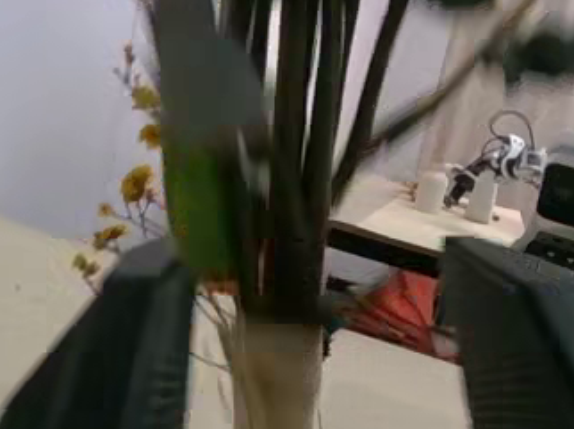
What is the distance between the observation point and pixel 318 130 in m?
0.111

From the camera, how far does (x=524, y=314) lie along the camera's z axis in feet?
0.251

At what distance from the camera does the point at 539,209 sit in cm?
38.0

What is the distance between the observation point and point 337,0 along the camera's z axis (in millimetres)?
106
